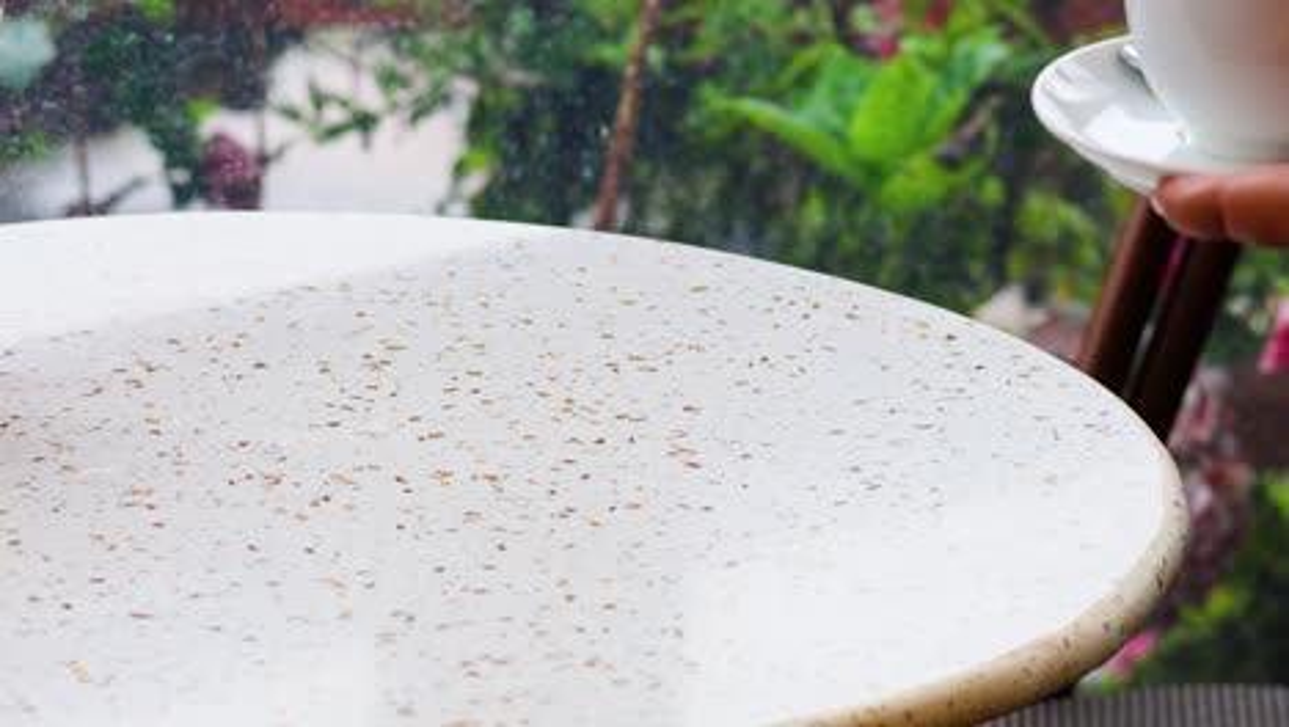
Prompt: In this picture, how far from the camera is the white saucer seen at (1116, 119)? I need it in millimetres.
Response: 2038 millimetres

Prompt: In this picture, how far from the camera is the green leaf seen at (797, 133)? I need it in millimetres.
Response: 3073 millimetres

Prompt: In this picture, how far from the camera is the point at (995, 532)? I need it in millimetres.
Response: 1794 millimetres

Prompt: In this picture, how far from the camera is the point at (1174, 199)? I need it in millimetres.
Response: 1931 millimetres

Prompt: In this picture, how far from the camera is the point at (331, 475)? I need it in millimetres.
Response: 1836 millimetres

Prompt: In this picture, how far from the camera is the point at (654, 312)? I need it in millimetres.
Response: 2037 millimetres

